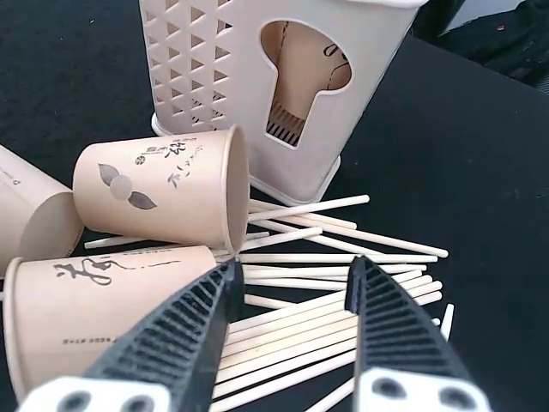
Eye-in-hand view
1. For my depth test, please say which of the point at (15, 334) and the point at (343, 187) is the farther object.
point at (343, 187)
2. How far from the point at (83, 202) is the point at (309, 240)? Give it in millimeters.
135
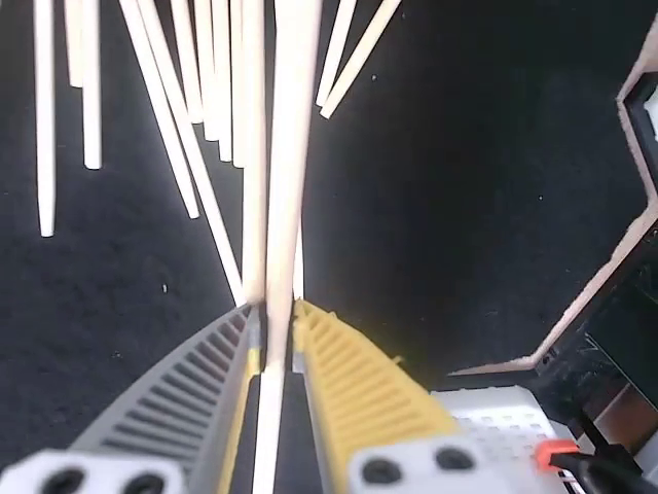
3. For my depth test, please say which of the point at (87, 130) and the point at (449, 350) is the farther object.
point at (449, 350)
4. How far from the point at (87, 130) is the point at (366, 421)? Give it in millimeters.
180
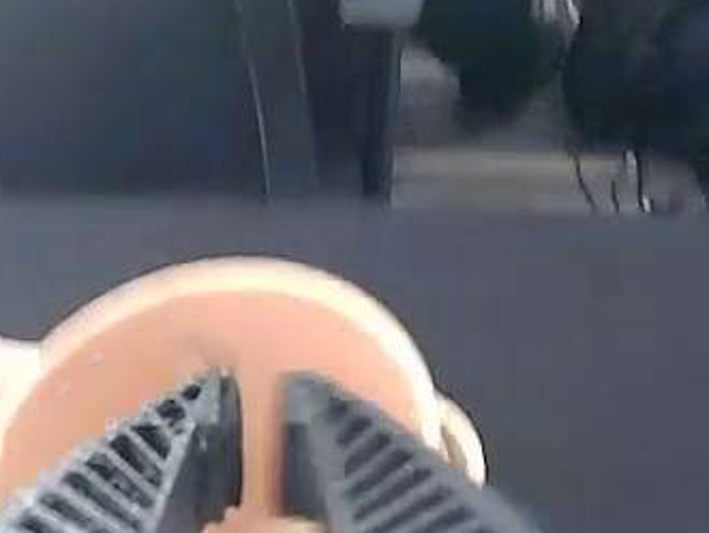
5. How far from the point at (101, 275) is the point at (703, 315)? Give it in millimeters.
244
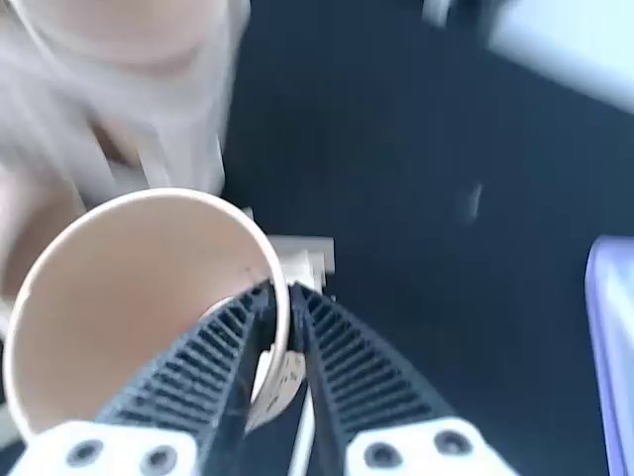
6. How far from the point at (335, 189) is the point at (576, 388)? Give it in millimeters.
241
